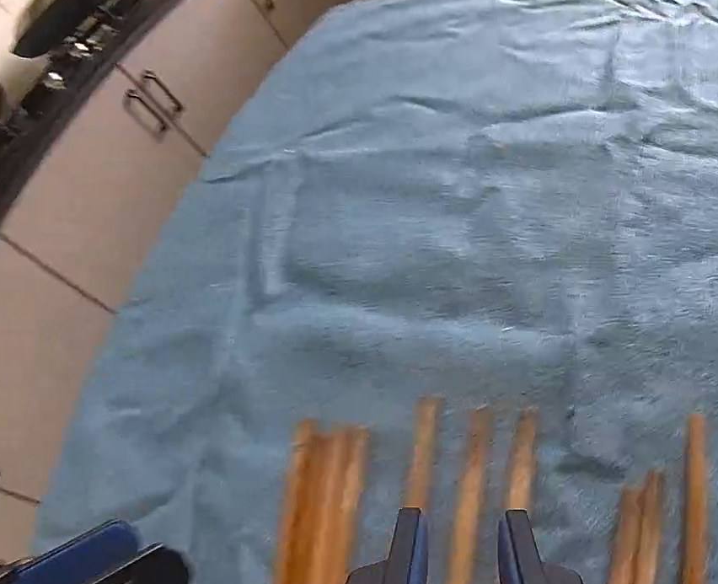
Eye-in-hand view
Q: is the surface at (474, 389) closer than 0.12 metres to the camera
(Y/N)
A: N
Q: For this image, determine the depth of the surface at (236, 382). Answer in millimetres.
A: 239 millimetres
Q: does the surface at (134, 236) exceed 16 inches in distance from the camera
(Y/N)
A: Y
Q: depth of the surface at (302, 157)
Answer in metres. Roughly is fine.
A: 0.32 metres
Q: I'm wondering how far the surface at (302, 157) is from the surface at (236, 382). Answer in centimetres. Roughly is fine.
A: 15 centimetres
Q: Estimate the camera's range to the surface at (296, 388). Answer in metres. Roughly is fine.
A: 0.22 metres
